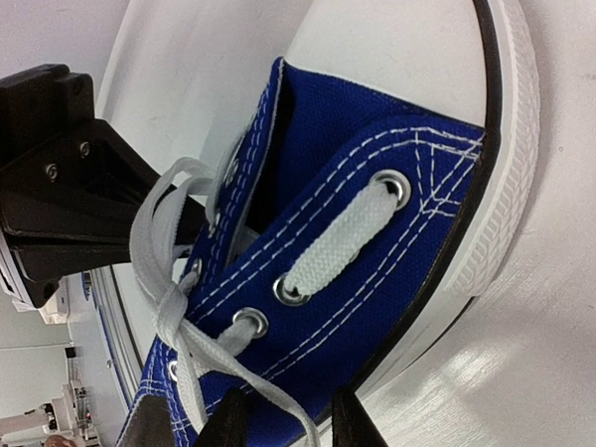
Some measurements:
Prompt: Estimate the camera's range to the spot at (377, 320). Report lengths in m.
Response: 0.084

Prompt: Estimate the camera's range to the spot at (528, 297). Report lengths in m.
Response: 0.082

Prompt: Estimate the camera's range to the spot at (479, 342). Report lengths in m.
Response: 0.092

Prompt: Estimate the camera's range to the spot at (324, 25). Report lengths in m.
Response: 0.083

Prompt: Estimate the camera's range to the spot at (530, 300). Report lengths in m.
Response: 0.081

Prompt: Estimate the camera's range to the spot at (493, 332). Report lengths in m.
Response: 0.089

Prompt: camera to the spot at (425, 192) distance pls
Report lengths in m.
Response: 0.072

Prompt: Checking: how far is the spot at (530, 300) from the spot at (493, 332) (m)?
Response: 0.015

